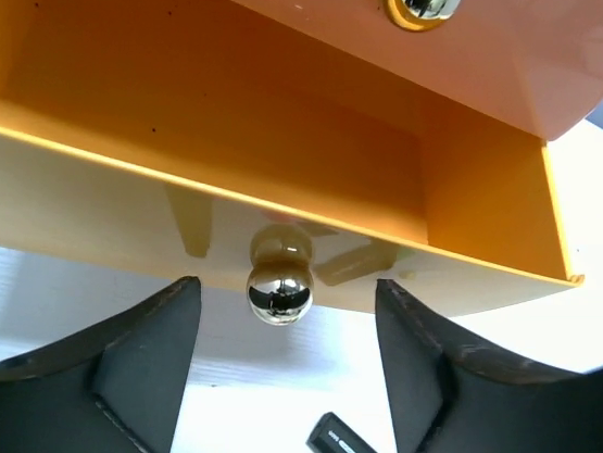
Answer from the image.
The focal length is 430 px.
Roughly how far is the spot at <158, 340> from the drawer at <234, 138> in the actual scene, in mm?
They're about 120 millimetres apart.
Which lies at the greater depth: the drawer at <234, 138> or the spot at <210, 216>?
It's the drawer at <234, 138>.
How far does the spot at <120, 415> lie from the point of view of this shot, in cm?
Roughly 8.4 centimetres from the viewpoint.
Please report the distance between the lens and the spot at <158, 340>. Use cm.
Looks like 10.6 centimetres.
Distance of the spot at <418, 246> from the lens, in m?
About 0.128 metres.
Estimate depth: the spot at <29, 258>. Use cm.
Looks like 23.3 centimetres.
